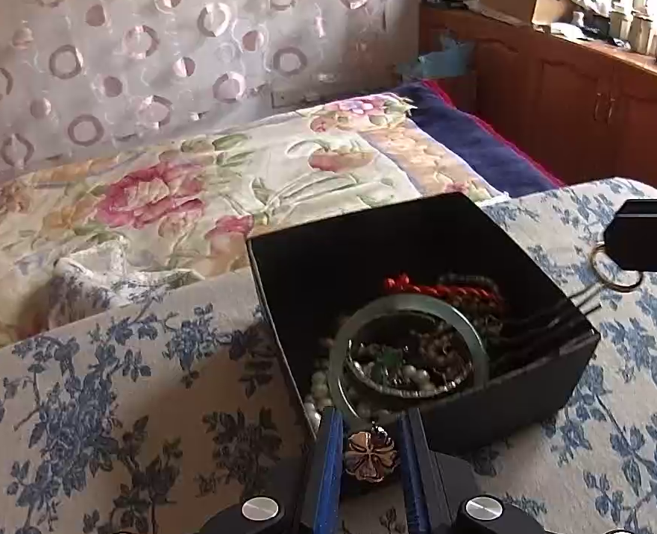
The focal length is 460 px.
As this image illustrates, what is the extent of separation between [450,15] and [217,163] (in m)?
1.358

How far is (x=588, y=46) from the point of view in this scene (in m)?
1.197

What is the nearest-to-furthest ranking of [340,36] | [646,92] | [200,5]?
[646,92]
[200,5]
[340,36]

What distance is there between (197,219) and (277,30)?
4.248ft

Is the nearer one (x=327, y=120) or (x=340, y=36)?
(x=327, y=120)

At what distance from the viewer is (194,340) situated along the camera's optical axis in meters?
0.261

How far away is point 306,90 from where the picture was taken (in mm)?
1996

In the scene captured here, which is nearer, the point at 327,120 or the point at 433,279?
the point at 433,279

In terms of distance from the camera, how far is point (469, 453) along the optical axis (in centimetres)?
19.1

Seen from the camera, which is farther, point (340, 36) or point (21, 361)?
point (340, 36)

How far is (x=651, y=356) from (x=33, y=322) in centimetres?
86.0

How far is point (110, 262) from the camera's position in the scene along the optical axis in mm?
797

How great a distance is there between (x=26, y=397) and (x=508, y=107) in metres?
1.827

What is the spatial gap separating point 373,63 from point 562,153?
992 mm

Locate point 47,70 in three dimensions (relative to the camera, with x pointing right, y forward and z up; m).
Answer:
(-1.160, 1.498, 0.820)

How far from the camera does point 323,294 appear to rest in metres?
0.255

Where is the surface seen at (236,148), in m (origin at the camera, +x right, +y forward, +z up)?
(-0.244, 1.161, 0.312)

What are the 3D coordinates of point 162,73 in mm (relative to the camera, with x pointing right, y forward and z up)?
(-707, 1730, 821)

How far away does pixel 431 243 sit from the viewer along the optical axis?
26.4 centimetres

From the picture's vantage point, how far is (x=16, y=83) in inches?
57.51

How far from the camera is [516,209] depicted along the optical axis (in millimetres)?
341

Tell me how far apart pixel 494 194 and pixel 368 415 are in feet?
2.703

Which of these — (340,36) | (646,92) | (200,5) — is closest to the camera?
(646,92)
